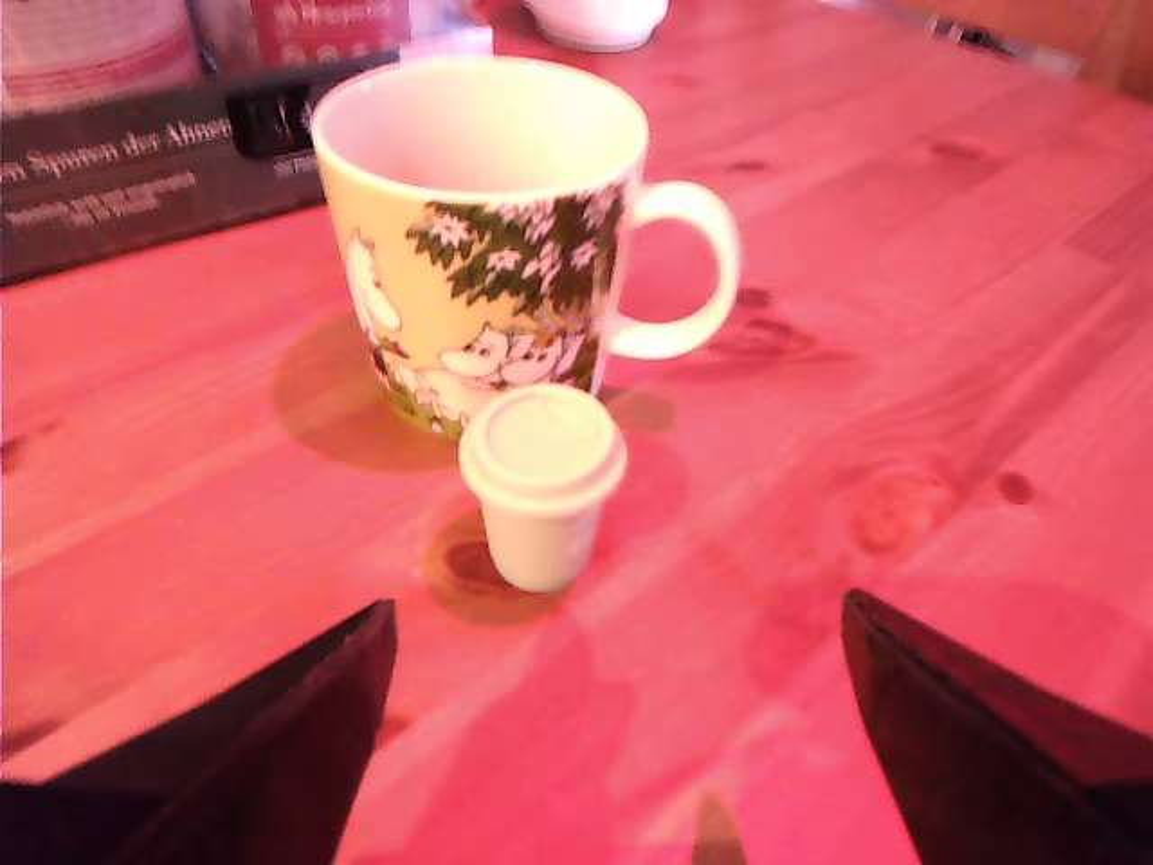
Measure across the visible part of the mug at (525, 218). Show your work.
Actual size ≈ 7.8 cm
Edges: (346, 276), (641, 181)
Size in pixels = √((641 - 346)² + (276 - 181)²) = 310 px
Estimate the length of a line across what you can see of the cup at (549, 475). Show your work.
Actual size ≈ 4.6 cm
Edges: (519, 390), (582, 568)
Size in pixels = √((582 - 519)² + (568 - 390)²) = 189 px
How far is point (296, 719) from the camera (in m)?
0.10
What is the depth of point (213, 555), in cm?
19.9
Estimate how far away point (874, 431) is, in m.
0.25
